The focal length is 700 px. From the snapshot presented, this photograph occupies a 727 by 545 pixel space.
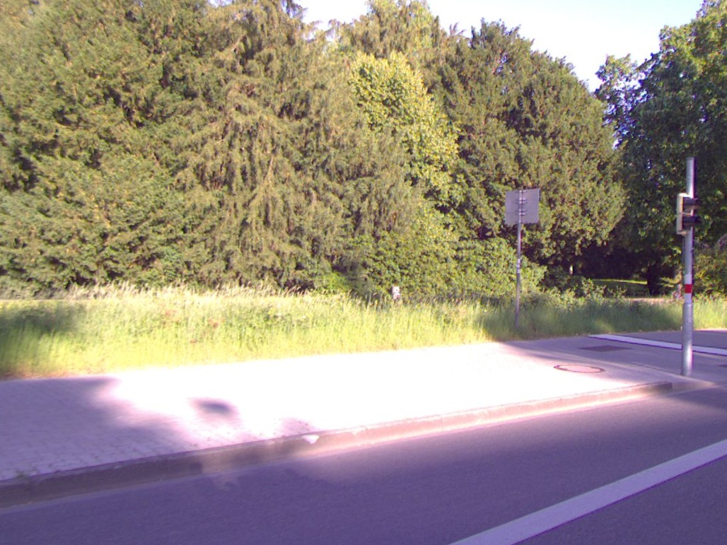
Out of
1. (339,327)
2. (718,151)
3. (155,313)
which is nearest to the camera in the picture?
(155,313)

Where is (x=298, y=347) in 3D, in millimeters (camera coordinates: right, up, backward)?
(-1110, -1235, -12093)

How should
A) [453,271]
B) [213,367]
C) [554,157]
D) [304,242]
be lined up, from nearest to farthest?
[213,367], [304,242], [453,271], [554,157]

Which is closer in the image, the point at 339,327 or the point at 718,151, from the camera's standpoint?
the point at 339,327

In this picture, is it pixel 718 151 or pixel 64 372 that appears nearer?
pixel 64 372

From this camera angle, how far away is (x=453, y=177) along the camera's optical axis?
38.2 m

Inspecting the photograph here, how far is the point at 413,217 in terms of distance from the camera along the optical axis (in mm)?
31819

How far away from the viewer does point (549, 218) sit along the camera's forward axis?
34866 millimetres

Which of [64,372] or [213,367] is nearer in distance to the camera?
[64,372]

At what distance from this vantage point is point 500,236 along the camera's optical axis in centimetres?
3668

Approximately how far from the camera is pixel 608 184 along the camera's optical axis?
37.6 m

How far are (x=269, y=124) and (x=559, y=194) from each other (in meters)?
14.7

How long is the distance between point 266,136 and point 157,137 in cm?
468

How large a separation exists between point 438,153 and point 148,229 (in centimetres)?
1503

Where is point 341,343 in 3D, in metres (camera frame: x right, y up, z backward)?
(-0.39, -1.24, -12.70)

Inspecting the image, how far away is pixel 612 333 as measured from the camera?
17260 millimetres

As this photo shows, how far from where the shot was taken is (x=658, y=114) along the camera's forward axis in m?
46.6

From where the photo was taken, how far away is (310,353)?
1208 centimetres

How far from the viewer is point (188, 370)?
32.8 feet

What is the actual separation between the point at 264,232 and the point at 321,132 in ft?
16.3

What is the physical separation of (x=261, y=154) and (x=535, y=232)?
51.1 feet

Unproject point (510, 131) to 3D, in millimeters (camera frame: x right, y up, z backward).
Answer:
(7825, 7190, -37184)

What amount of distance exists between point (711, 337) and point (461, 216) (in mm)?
20312
